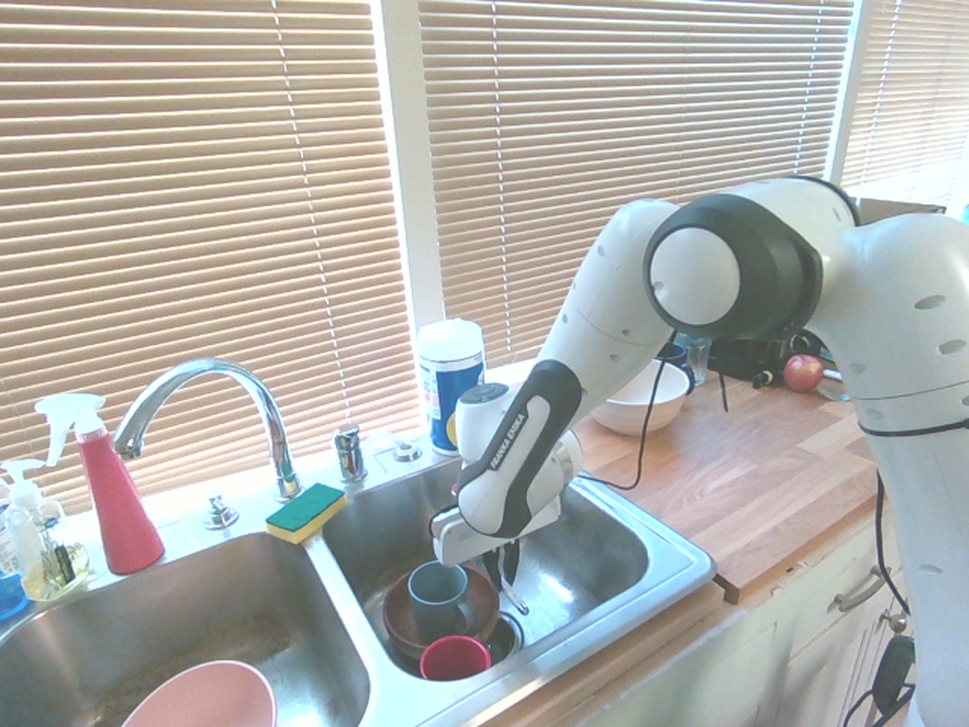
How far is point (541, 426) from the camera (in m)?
0.61
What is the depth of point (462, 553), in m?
0.85
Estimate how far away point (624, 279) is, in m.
0.53
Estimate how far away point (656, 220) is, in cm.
51.3
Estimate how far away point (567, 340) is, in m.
0.59
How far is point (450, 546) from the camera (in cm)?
83.9
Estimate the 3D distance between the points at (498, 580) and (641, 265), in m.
0.59
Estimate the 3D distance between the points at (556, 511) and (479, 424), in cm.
23.3
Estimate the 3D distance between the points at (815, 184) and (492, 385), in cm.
45.3
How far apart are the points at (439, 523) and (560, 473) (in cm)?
20.9
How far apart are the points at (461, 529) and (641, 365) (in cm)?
38.5
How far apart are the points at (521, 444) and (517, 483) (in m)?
0.05
